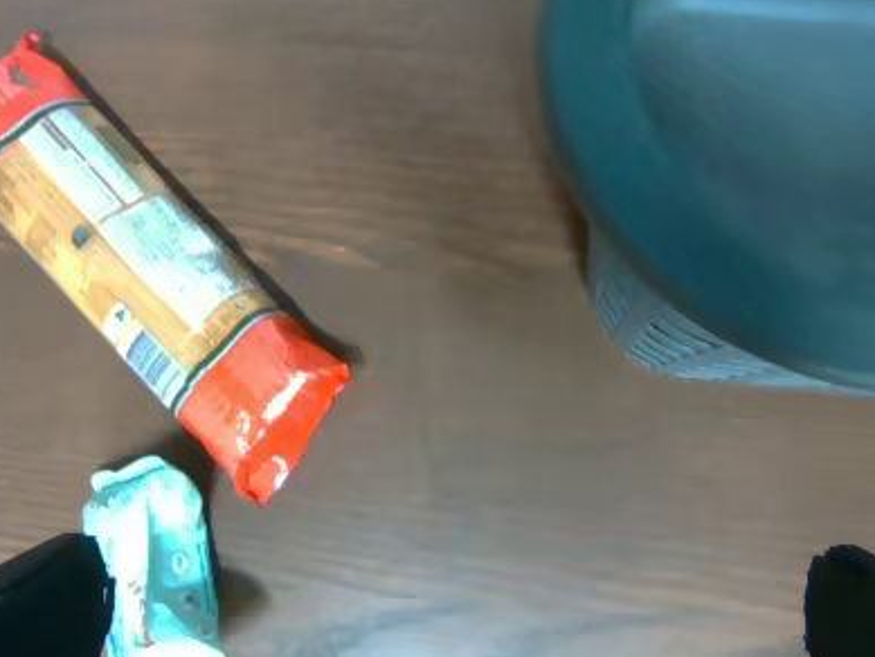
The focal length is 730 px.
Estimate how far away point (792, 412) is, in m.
0.40
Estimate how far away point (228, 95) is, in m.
0.45
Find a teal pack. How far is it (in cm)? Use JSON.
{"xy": [145, 523], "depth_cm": 35.6}
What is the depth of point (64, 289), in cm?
40.8
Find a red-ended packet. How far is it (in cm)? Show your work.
Pixel: (230, 363)
Edge pixels: (83, 311), (192, 214)
Apparent size = √((192 - 83)² + (311 - 214)²) = 146 px
Real size ≈ 7.9 cm
Distance = focal length · real size / apparent size = 730 · 7.9 / 146 = 39.5 cm
